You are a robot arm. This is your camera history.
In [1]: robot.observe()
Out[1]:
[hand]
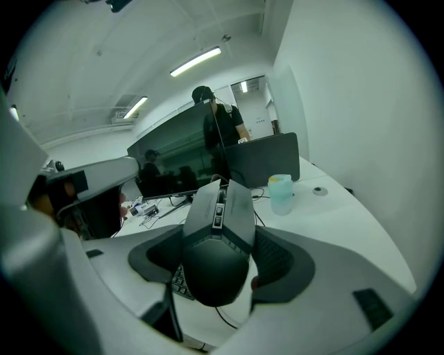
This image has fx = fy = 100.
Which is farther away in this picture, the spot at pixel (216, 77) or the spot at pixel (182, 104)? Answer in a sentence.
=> Ranking the spot at pixel (216, 77) and the spot at pixel (182, 104) by depth, the farther comes out as the spot at pixel (182, 104).
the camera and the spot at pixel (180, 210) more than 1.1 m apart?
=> Nope
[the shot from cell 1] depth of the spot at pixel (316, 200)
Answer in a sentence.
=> The z-distance from the camera to the spot at pixel (316, 200) is 0.32 m.
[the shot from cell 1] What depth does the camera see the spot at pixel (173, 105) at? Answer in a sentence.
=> The spot at pixel (173, 105) appears at a camera distance of 2.64 m.
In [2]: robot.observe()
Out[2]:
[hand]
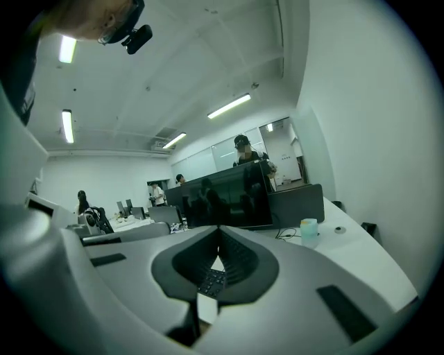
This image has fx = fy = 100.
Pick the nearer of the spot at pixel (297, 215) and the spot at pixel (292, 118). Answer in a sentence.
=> Depth-wise, of the spot at pixel (297, 215) and the spot at pixel (292, 118), the nearer is the spot at pixel (297, 215).
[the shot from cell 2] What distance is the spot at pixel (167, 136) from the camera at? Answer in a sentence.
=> In camera coordinates, the spot at pixel (167, 136) has a depth of 4.19 m.
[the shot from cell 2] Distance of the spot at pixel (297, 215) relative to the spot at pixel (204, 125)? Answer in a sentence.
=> A straight line from the spot at pixel (204, 125) to the spot at pixel (297, 215) would be 3.74 m long.
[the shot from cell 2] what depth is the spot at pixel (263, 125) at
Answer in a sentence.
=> The spot at pixel (263, 125) lies at roughly 2.63 m from the camera.
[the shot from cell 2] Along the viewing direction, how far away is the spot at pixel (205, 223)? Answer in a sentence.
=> The spot at pixel (205, 223) has a depth from the camera of 0.67 m.
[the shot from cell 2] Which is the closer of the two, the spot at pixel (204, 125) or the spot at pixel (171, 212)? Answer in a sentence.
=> Of the spot at pixel (204, 125) and the spot at pixel (171, 212), nearest the camera position is the spot at pixel (171, 212).
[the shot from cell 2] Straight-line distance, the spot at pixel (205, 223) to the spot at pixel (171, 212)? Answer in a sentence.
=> Measured in 3D, the distance from the spot at pixel (205, 223) to the spot at pixel (171, 212) is 0.62 m.
